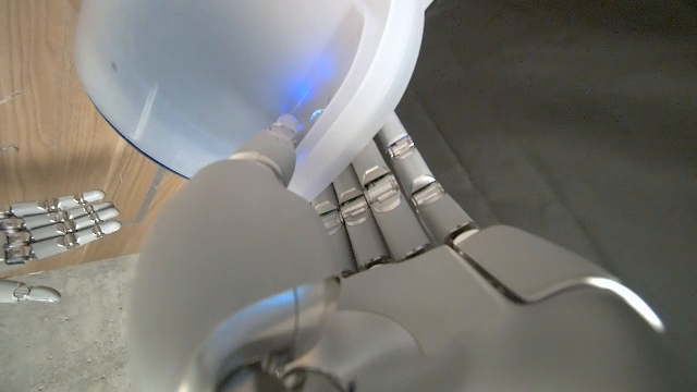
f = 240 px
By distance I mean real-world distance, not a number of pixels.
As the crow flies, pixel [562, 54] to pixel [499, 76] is 0.07 m.
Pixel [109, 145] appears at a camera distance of 0.44 m.
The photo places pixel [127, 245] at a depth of 0.75 m.
